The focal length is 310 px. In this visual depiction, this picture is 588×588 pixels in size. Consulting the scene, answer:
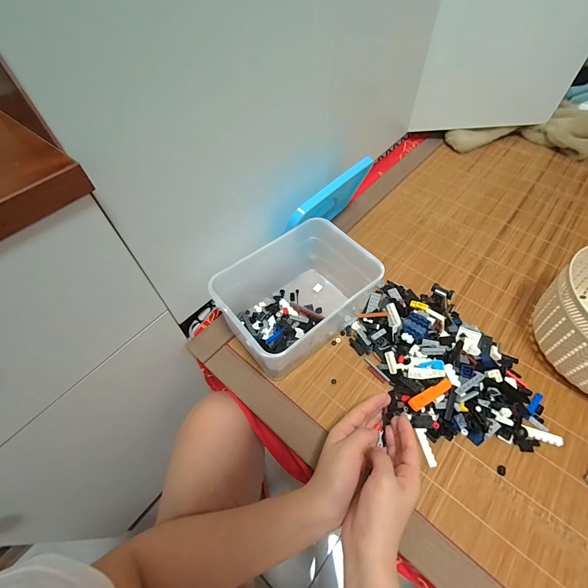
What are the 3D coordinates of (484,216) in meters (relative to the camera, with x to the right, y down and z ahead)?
(0.410, -0.167, 0.669)

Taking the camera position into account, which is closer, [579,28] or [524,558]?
[524,558]

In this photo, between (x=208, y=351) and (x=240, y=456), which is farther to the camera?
(x=208, y=351)

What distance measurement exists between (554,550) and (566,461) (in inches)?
4.13

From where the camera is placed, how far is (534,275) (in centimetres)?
57.3

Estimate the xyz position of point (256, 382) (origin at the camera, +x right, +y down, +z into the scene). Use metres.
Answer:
(-0.056, 0.133, 0.467)

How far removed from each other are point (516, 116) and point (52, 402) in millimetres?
1147

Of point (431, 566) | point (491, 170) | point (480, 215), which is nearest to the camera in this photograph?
point (431, 566)

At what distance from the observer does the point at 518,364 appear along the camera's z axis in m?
0.474

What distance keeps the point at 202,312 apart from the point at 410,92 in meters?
0.688

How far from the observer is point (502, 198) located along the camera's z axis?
0.702 metres

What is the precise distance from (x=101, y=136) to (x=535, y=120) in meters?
1.021

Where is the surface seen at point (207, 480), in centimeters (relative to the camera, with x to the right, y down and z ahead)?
(-11.7, 25.4, 42.1)

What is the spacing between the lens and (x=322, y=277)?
568 mm

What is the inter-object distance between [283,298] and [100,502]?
0.419 metres

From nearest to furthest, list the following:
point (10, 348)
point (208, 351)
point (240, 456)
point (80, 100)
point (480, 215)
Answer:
point (80, 100)
point (10, 348)
point (240, 456)
point (208, 351)
point (480, 215)

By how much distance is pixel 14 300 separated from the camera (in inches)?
11.59

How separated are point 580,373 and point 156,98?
2.055 feet

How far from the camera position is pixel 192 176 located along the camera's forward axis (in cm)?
42.0

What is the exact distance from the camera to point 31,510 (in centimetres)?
41.7

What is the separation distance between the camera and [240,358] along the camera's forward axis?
49.1cm

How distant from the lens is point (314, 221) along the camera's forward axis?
0.489 m

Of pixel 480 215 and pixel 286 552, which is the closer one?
pixel 286 552
